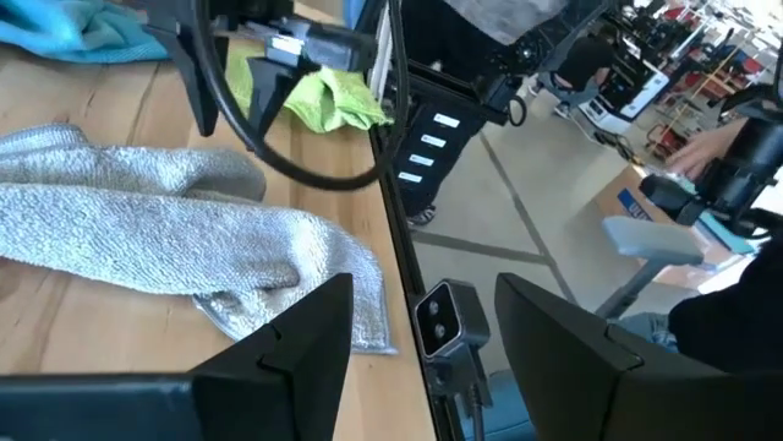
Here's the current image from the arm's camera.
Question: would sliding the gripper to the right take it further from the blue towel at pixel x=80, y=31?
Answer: Yep.

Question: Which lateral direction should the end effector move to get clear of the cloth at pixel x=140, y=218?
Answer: Right.

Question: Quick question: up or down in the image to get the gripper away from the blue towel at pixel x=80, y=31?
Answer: Down.

